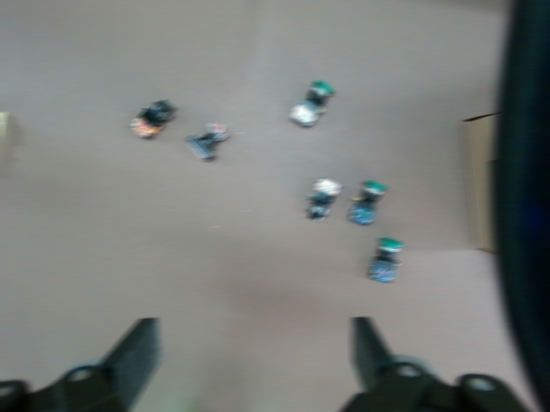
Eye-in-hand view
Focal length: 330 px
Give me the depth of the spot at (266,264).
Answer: 64.1 cm
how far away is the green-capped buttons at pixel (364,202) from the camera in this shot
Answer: 60.6 cm
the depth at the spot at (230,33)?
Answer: 61.1 cm
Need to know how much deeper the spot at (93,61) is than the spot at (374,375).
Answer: 50.3 cm
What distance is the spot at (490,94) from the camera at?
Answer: 60.5 cm
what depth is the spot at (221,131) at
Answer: 60.7 cm
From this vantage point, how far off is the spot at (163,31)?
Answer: 61.4 cm
